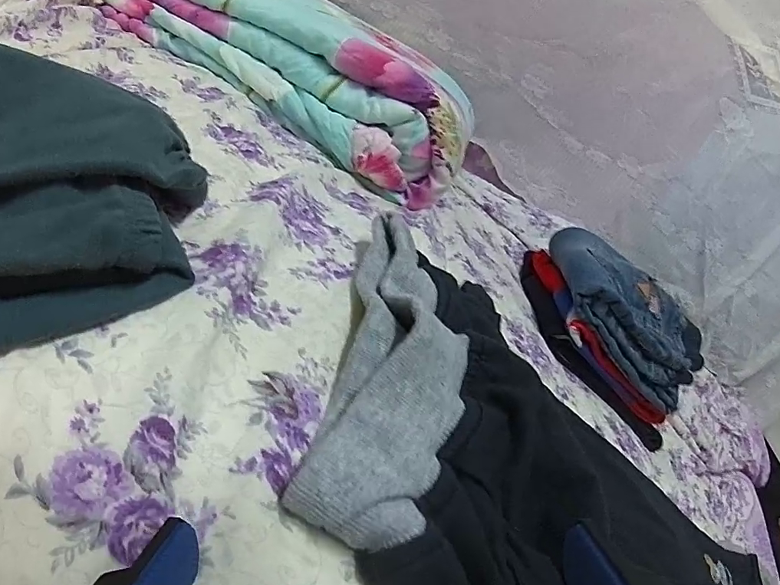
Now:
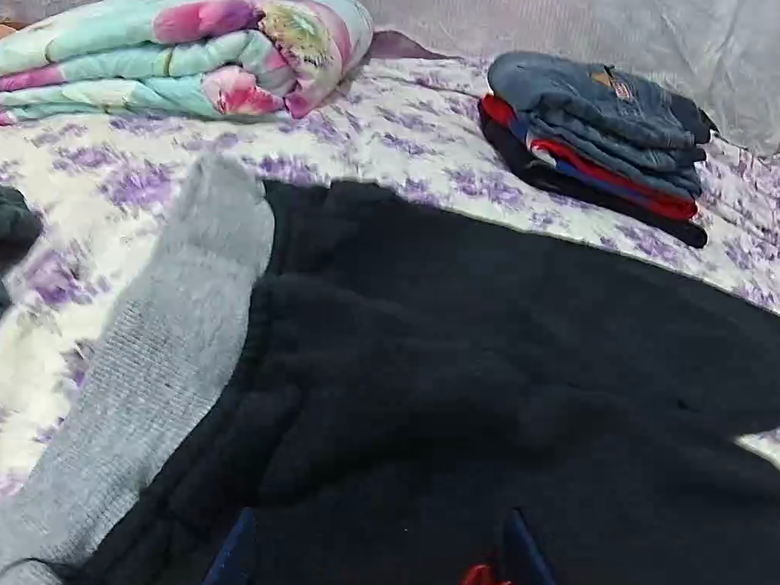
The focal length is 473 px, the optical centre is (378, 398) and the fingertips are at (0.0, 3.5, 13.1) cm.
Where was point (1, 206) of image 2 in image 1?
[184, 153]
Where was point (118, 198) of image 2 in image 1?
[286, 217]
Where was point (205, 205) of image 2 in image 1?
[409, 284]
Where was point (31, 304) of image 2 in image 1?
[224, 302]
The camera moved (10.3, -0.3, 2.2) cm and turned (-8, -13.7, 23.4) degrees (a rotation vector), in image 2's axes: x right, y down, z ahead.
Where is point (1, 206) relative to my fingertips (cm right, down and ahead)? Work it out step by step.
Same point in image 1: (184, 153)
Lens distortion: too large to triangulate
Depth: about 16.9 cm
Right of the camera: about -19.4 cm
Down from the camera: about -9.9 cm
Offset = (right, down, depth) - fingertips = (-19.4, -9.9, 16.9) - (0.0, 3.5, 13.1) = (-19.4, -13.4, 3.8) cm
Is that point where the fingertips would close? no
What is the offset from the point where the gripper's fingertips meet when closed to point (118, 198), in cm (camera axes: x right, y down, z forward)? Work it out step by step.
Same point in image 1: (286, 217)
Lens distortion: too large to triangulate
Depth: about 21.0 cm
Right of the camera: about -14.0 cm
Down from the camera: about -10.8 cm
Offset = (right, down, depth) - fingertips = (-14.0, -10.8, 21.0) - (0.0, 3.5, 13.1) = (-14.0, -14.3, 7.9) cm
Is that point where the fingertips would close? no
